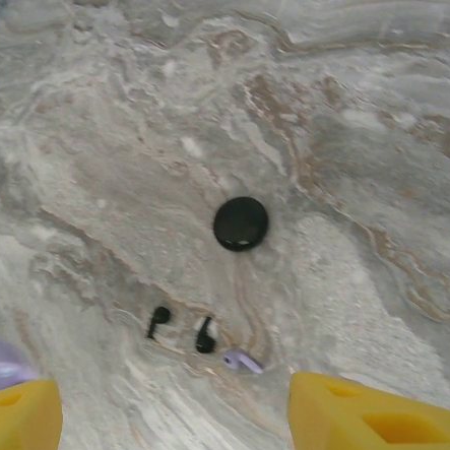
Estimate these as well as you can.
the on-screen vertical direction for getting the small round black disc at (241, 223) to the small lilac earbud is down
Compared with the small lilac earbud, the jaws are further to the left in the image.
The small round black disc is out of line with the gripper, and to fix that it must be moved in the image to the left.
